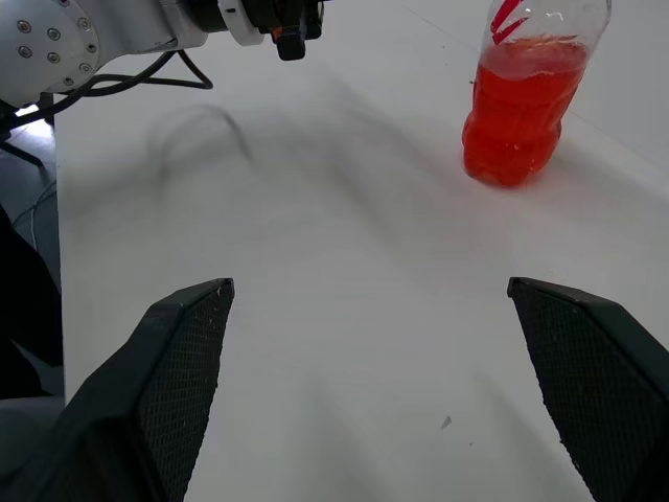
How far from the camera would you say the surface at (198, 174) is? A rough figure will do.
303 millimeters
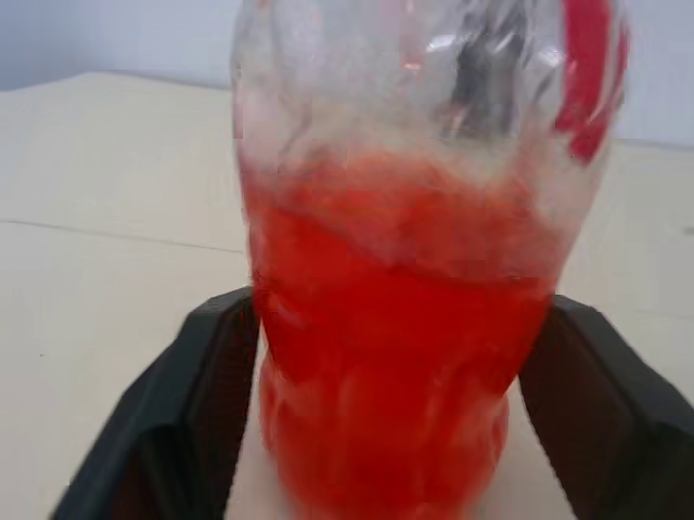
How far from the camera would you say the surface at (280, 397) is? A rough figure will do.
82 millimeters
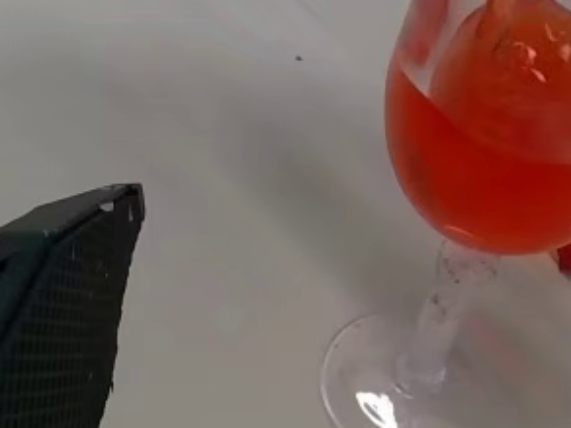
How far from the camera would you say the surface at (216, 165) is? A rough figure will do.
348 millimeters
